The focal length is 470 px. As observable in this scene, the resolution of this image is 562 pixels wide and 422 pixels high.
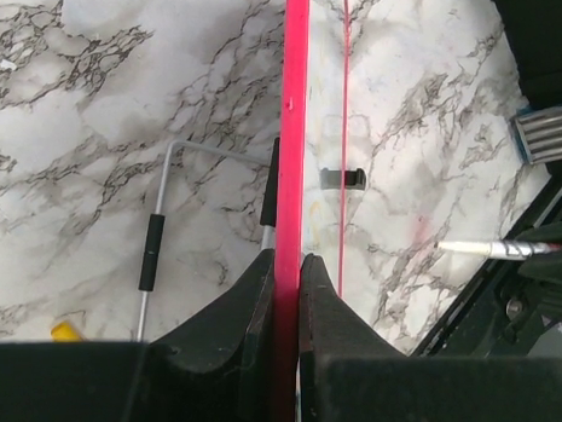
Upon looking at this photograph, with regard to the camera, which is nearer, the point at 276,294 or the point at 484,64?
the point at 276,294

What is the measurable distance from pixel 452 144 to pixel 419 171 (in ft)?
0.189

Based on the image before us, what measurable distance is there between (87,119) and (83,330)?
5.43 inches

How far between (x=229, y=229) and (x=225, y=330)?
0.280m

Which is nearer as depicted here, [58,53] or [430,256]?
[58,53]

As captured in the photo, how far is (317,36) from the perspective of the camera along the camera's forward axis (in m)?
0.399

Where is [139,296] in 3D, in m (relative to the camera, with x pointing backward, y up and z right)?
(-0.334, -0.060, -0.098)

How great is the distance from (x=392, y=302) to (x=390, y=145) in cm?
15.3

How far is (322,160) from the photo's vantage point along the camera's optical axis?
1.336 feet

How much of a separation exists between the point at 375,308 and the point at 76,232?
27.3cm

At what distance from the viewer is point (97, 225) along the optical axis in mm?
318

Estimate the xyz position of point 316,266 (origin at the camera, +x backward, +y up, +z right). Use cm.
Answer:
(-13.0, -1.5, 1.0)

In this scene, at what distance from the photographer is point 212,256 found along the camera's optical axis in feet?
1.184

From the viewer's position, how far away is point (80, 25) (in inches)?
12.06

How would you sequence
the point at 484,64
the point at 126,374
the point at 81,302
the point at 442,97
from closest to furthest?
the point at 126,374
the point at 81,302
the point at 442,97
the point at 484,64

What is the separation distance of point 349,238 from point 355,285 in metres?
0.045

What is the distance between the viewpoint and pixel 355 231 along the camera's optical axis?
43.3 cm

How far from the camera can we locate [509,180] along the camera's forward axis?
0.552 m

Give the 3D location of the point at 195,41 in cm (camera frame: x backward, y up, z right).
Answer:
(-34.6, 12.3, -6.2)

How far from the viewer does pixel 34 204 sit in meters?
0.298

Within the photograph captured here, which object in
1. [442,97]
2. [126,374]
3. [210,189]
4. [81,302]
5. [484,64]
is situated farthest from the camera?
[484,64]

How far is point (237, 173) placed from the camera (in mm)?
368

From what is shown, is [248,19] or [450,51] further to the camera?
[450,51]
